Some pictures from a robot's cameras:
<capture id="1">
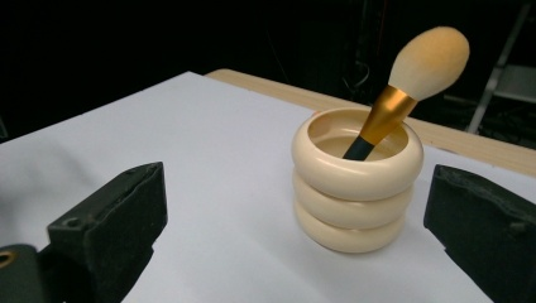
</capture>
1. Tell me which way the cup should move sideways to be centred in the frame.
left
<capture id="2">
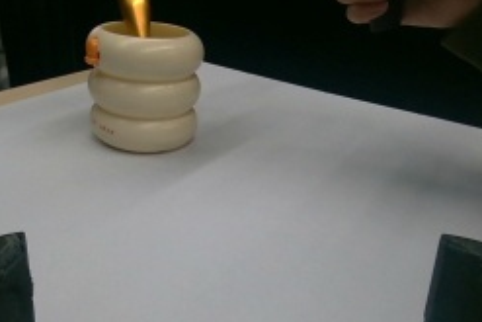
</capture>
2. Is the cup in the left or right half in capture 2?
left
